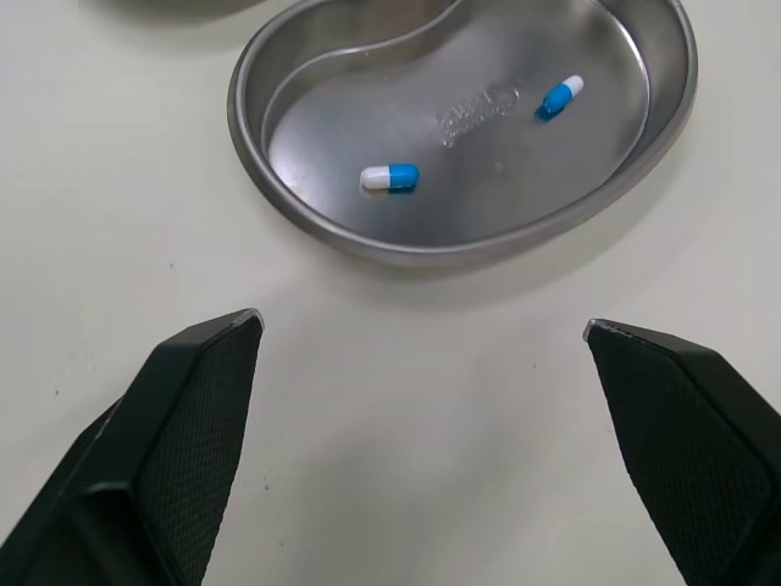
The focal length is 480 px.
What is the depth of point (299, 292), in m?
0.154
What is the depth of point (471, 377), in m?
0.147
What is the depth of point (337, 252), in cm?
16.1
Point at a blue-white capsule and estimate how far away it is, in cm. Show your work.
Pixel: (392, 176)
Edges: (360, 176), (419, 176)
Apparent size = 419 - 360 = 59 px
Physical size ≈ 2.1 cm
Depth = focal length × physical size / apparent size = 480 × 2.1 / 59 = 17.1 cm
